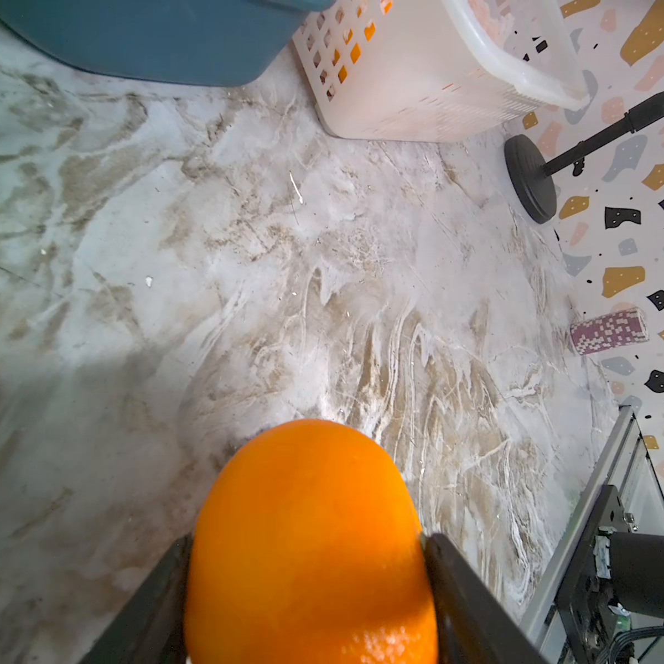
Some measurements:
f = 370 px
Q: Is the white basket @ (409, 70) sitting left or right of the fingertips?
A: right
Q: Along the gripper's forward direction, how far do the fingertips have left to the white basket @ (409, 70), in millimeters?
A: around 166 millimeters
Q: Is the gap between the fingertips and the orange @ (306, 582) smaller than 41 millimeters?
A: yes
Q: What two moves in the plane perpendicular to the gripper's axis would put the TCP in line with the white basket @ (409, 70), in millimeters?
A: right 53 millimeters, up 119 millimeters
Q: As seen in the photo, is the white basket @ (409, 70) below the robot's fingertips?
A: no
